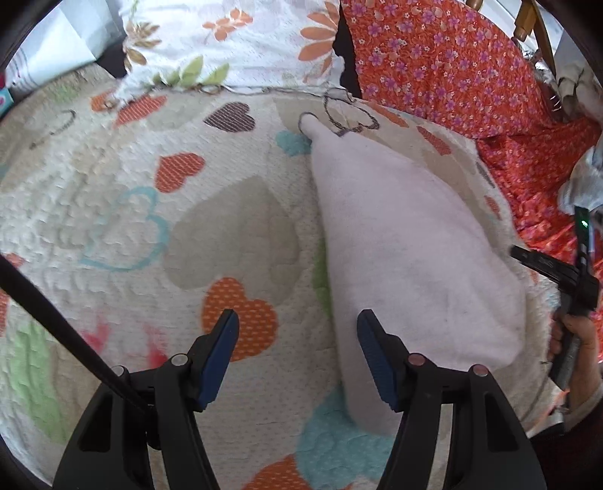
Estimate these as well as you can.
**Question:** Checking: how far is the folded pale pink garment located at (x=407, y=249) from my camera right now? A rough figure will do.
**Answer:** 0.14 m

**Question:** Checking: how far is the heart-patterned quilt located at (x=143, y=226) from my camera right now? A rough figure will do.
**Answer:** 0.17 m

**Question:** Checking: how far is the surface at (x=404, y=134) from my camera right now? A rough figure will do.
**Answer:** 0.35 m

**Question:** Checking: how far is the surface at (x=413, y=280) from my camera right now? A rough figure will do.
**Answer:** 0.14 m

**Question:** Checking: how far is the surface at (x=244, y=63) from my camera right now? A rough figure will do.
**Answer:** 0.27 m

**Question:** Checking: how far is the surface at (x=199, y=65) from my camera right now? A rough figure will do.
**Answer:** 0.25 m

